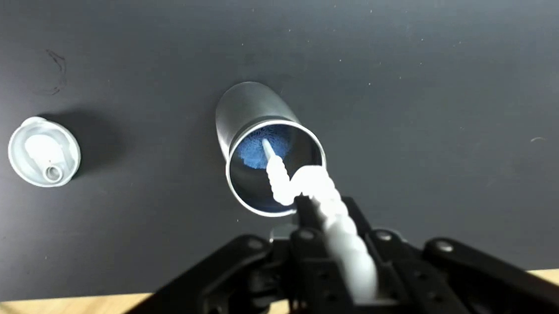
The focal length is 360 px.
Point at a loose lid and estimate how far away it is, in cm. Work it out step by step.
Location: (45, 152)
Endpoints: (23, 179), (64, 128)
Size in pixels = √((64 - 23)² + (179 - 128)²) = 65 px
True size ≈ 9.3 cm
Depth = focal length × true size / size in pixels = 360 × 9.3 / 65 = 51.5 cm
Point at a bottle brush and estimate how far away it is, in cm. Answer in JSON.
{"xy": [322, 189], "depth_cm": 16.6}
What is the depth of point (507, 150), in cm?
60.1
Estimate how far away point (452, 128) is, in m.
0.574
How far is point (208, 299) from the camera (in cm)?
9.5
